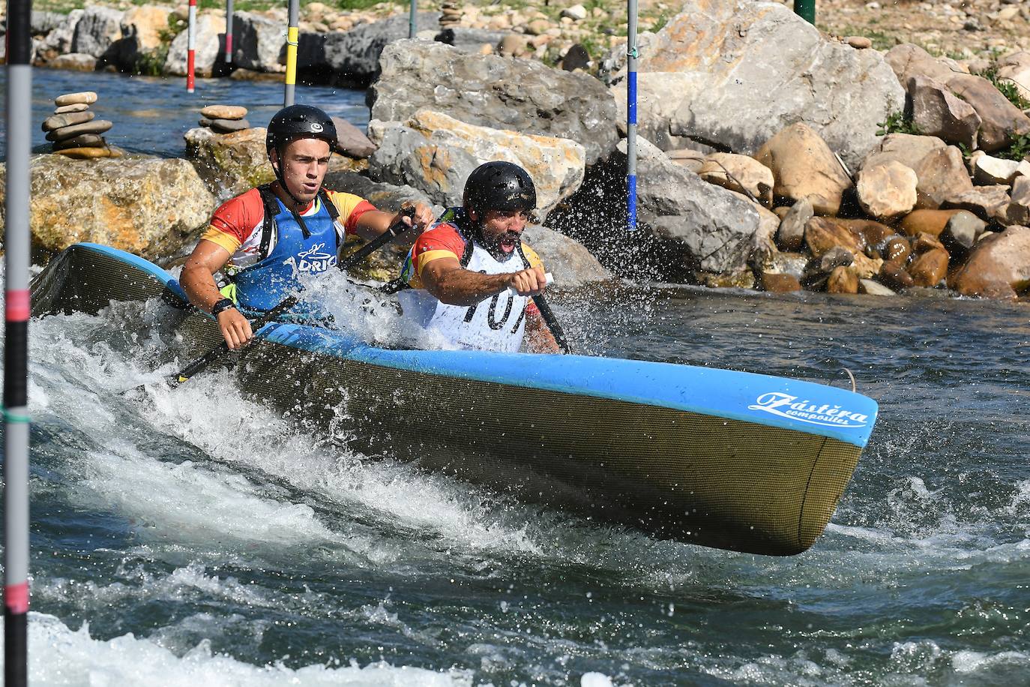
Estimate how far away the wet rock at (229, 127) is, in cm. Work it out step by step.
Opposite edges: (203, 125), (249, 126)
Physical span ≈ 39.8 cm
Span in pixels = √((249 − 203)² + (126 − 125)²) = 46 px
Focal length ≈ 2310 px
Depth = focal length × physical span / span in pixels = 2310 × 39.8 / 46 = 1998.7 cm
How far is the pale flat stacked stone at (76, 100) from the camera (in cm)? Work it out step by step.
Opposite edges: (54, 100), (97, 98)
Physical span ≈ 35.2 cm
Span in pixels = √((97 − 54)² + (100 − 98)²) = 43 px
Depth = focal length × physical span / span in pixels = 2310 × 35.2 / 43 = 1891.0 cm
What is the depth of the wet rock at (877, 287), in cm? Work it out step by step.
Opposite edges: (859, 287), (896, 293)
Physical span ≈ 29.9 cm
Span in pixels = √((896 − 859)² + (293 − 287)²) = 37 px
Depth = focal length × physical span / span in pixels = 2310 × 29.9 / 37 = 1866.7 cm
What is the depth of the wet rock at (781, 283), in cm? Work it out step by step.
Opposite edges: (760, 281), (800, 284)
Physical span ≈ 33.0 cm
Span in pixels = √((800 − 760)² + (284 − 281)²) = 40 px
Depth = focal length × physical span / span in pixels = 2310 × 33.0 / 40 = 1905.8 cm
